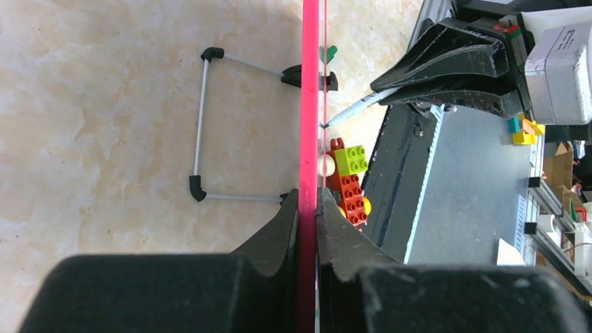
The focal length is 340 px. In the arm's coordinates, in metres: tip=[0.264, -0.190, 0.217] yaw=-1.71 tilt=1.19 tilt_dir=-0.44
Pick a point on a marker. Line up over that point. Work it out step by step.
Marker: pixel (373, 97)
Where the gripper would land: (181, 212)
Gap right in the picture ~ 0.131 m
Gap up in the picture ~ 0.103 m
Picture right, in the arm's axes = (cos(yaw), sin(yaw)) = (cos(-1.71), sin(-1.71)) = (-0.139, -0.990)
Picture up, in the arm's axes = (-sin(yaw), cos(yaw)) = (0.990, -0.139)
Move = gap right * picture right + gap up * picture up = 0.131 * (-0.139, -0.990) + 0.103 * (0.990, -0.139) = (0.084, -0.144) m
Target = tip + move = (0.264, -0.190) + (0.084, -0.144) = (0.348, -0.334) m
Length of the move = sqrt(0.084**2 + (-0.144)**2) = 0.167 m
Lined up to begin with (within 0.02 m)? 0.167 >= 0.02, so no
